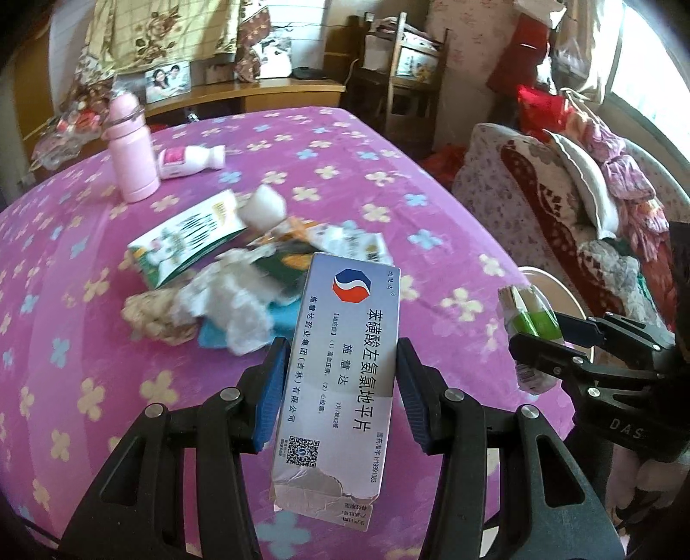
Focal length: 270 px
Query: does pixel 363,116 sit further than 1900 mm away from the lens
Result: no
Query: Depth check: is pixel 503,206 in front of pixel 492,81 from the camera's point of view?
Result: yes
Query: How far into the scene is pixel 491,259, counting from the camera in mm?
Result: 317
